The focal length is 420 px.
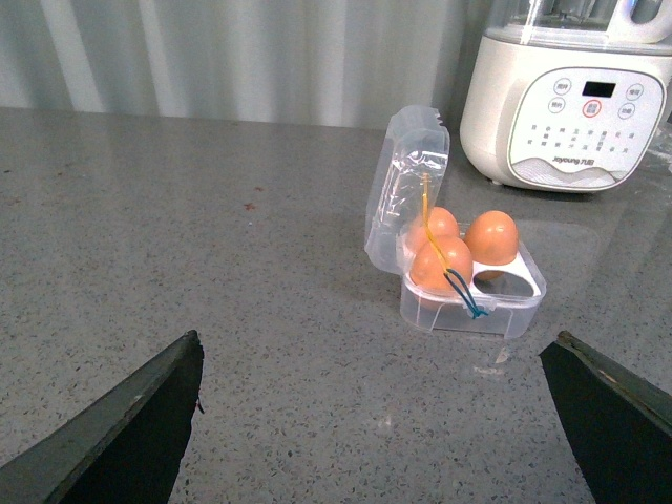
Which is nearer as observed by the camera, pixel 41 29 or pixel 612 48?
pixel 612 48

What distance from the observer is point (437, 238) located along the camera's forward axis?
11.45 inches

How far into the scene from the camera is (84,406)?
9.06 inches

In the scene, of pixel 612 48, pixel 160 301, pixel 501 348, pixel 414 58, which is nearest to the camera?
pixel 501 348

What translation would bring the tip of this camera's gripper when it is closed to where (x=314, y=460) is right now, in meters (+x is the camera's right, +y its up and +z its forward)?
(-0.019, -0.080, 0.107)

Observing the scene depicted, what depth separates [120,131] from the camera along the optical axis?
684 mm

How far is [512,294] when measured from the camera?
11.28 inches

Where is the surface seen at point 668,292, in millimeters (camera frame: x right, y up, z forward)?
(283, -29, 353)

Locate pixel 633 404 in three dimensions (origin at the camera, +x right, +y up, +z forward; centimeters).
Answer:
(5.4, -2.6, 7.5)

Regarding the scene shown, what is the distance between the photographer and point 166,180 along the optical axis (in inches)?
20.16

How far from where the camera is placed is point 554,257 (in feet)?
1.30

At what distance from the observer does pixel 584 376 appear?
3.38 inches

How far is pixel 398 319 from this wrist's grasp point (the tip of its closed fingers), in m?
0.21

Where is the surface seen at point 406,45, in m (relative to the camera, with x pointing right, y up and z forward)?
(0.116, 0.346, 0.677)

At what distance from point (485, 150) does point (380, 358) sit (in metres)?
0.35

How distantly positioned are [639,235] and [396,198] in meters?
0.35

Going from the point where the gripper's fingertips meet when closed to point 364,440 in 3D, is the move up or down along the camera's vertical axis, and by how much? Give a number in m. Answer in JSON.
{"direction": "down", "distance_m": 0.074}

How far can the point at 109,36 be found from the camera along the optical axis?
2.257 feet

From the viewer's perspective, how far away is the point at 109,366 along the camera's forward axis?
0.26 meters

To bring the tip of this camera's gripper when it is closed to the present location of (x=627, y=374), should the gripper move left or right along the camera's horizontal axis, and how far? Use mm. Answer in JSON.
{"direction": "right", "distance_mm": 49}

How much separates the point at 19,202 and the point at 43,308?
0.707 ft

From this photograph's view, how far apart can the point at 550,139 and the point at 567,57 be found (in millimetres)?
82

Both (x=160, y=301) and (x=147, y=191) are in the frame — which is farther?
(x=147, y=191)

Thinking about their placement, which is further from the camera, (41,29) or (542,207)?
(41,29)

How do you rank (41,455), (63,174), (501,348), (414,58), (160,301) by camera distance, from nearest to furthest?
(41,455) < (501,348) < (160,301) < (63,174) < (414,58)

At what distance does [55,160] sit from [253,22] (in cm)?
36.6

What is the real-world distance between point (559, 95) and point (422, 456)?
40.0cm
